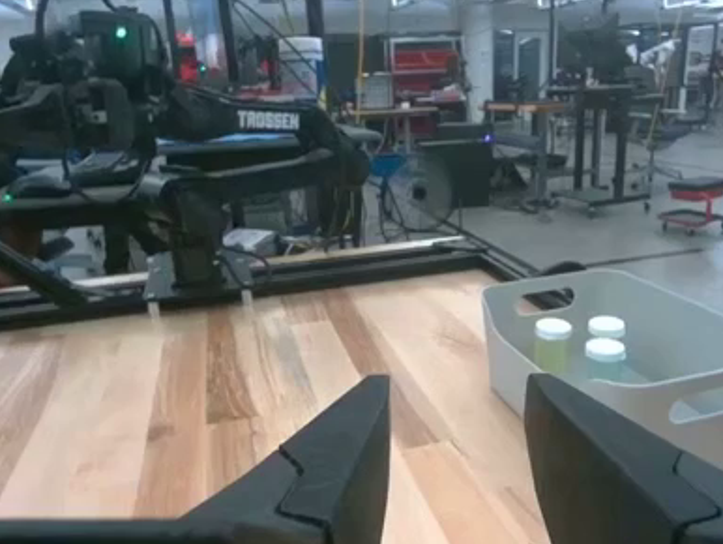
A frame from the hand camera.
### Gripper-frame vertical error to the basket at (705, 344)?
The up/down move of the end effector in its own frame that lines it up with the basket at (705, 344) is 5.4 in down.

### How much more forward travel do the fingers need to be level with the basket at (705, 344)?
The gripper's remaining advance to be level with the basket at (705, 344) is 12.2 in.

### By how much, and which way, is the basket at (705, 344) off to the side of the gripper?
For the fingers to line up with the basket at (705, 344), the hand should shift 8.4 in to the right.

